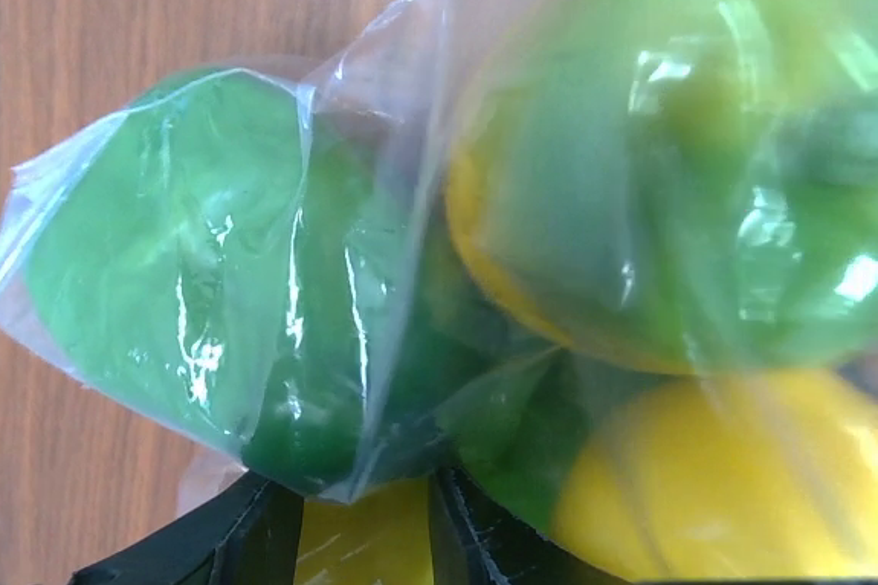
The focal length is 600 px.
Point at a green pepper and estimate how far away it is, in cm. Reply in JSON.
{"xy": [222, 271], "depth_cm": 11.8}
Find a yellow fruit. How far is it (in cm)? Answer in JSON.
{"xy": [364, 578], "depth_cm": 14.5}
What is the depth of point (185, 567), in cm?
7.5
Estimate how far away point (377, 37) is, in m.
0.142
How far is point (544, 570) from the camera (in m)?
0.076
